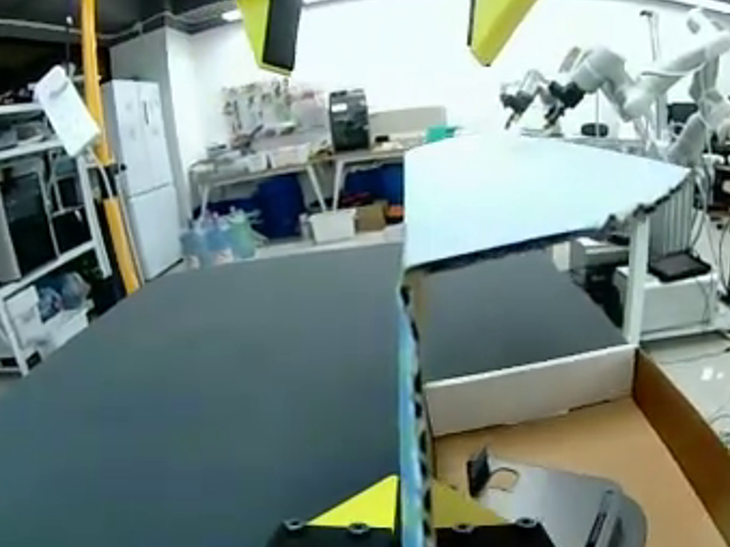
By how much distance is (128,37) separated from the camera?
163.34 inches

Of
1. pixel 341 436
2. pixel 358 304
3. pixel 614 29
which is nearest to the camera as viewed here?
pixel 341 436

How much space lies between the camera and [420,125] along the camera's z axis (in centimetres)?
461.0

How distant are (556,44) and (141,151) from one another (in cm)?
438.5

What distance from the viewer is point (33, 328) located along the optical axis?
2.476m

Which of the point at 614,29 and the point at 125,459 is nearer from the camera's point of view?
the point at 125,459

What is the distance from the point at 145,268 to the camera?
388.9 centimetres

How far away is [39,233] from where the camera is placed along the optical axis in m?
2.667

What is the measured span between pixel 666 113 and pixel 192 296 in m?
2.018

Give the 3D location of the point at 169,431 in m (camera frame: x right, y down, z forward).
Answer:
(-0.154, 0.118, 0.314)

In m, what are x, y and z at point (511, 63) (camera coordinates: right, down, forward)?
(1.508, -2.304, 4.366)

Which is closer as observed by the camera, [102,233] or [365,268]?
[365,268]

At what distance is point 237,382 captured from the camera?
37.4 cm

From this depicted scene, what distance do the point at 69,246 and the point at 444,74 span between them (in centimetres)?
396.2

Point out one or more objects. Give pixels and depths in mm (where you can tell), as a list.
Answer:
- lid [528, 197]
- dark metal phone stand [571, 528]: 159 mm

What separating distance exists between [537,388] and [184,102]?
519.7 centimetres

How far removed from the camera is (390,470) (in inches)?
9.66

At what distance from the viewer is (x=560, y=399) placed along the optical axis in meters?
0.257
